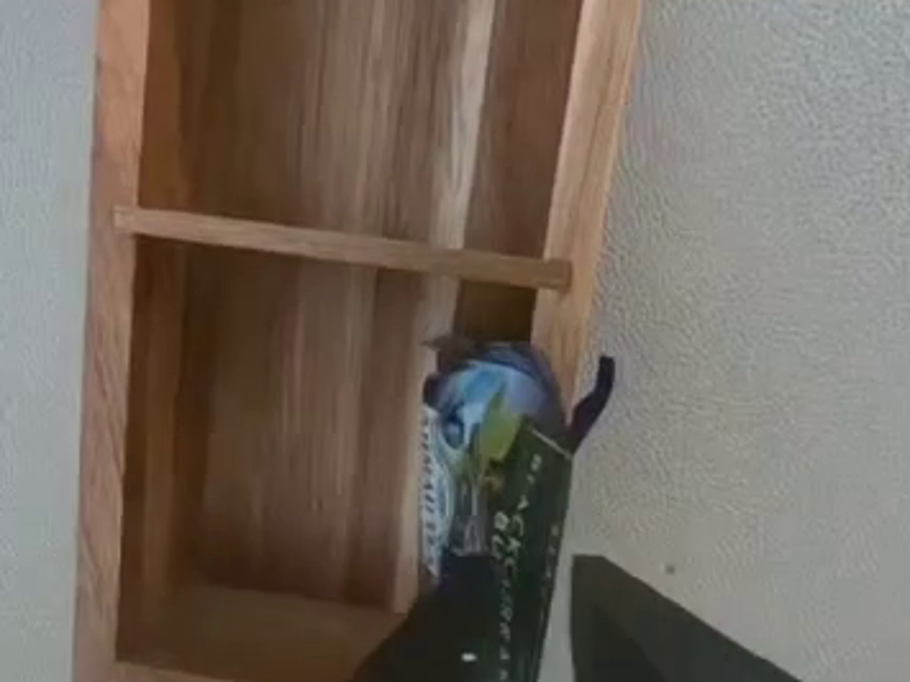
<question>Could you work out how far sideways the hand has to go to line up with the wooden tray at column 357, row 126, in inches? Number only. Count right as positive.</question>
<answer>-1.2</answer>
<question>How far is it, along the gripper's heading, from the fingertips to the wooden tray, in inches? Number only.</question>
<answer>3.1</answer>
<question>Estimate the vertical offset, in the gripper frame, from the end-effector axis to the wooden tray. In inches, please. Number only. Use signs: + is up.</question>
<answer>2.3</answer>
